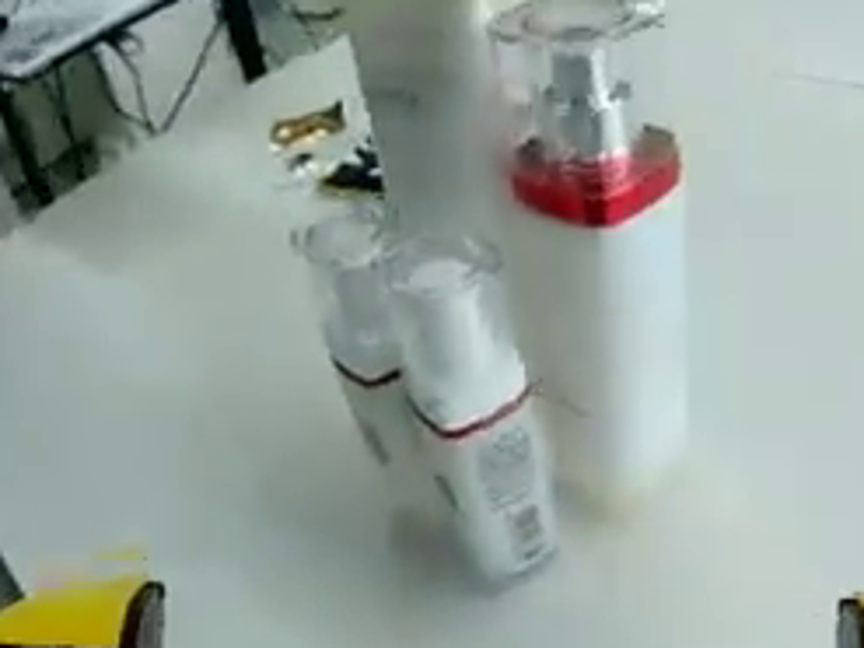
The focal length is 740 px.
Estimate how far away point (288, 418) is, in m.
0.316
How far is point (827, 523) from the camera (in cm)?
22.3
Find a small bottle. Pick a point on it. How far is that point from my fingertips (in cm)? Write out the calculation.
Where the fingertips would meet: pixel (534, 559), depth ≈ 12.8 cm
Small bottle: pixel (470, 390), depth ≈ 18.0 cm
Ahead = object depth − fingertip depth = 18.0 − 12.8 = 5.2 cm
Right of the fingertips ≈ -1.2 cm
Down from the fingertips ≈ -2.3 cm
Straight-line distance = √(ahead² + right² + down²) = √(5.2² + (-1.2)² + (-2.3)²) = 5.8 cm
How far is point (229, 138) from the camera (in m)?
0.615
